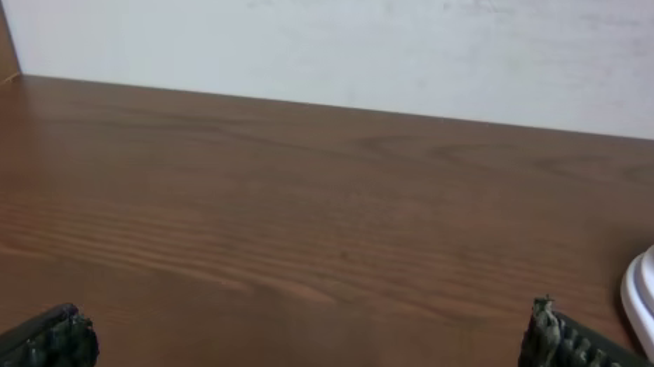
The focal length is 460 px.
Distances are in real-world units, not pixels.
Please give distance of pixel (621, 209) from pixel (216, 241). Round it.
38 cm.
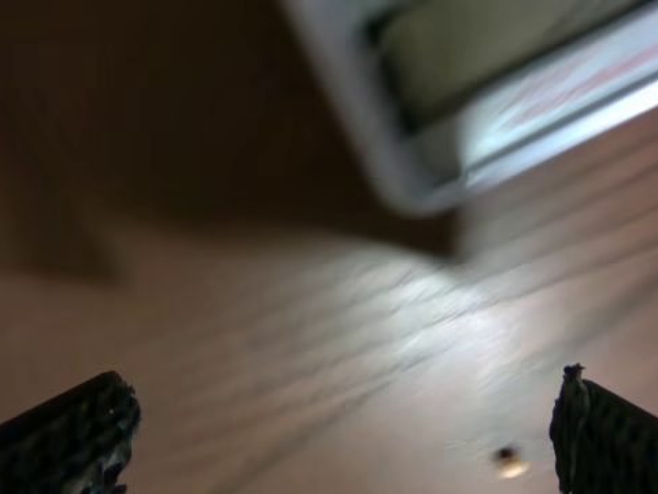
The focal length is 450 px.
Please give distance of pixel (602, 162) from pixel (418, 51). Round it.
6 cm.
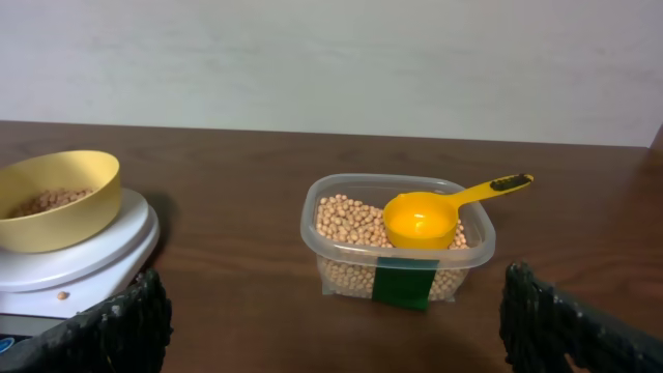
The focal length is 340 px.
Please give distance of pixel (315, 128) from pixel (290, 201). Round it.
23 cm.
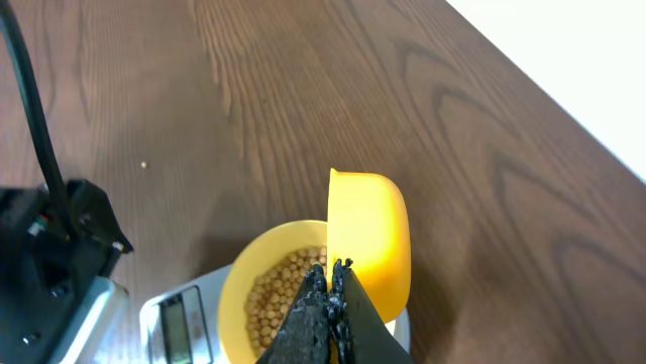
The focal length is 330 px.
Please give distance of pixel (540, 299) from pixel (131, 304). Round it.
38 cm.
